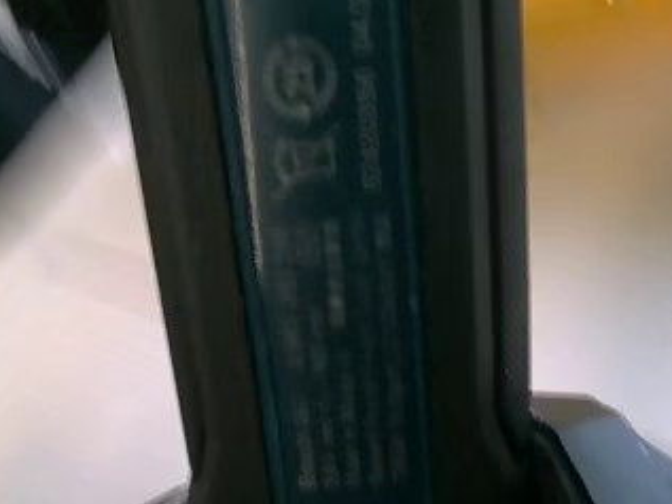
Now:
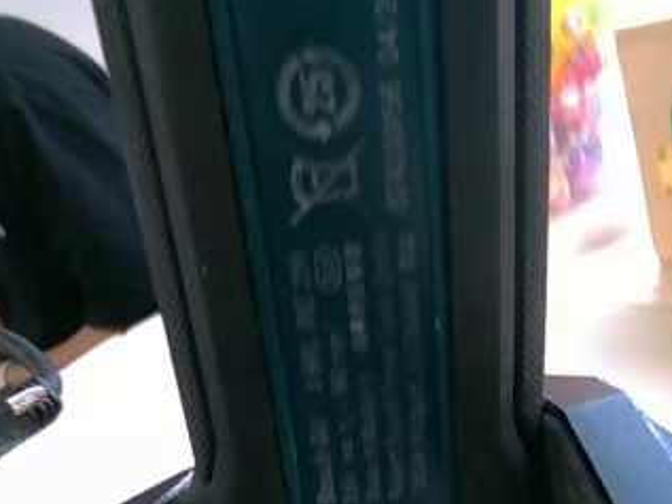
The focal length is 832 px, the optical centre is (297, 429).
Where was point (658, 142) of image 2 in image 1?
hidden
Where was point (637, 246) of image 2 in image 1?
hidden
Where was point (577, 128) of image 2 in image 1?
out of view
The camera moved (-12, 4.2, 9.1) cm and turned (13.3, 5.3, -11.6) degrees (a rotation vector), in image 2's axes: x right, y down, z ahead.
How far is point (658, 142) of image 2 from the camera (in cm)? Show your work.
Same point in image 1: hidden, so can't triangulate
Estimated depth ≈ 41.6 cm
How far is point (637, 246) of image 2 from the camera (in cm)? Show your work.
Same point in image 1: hidden, so can't triangulate
Estimated depth ≈ 48.8 cm
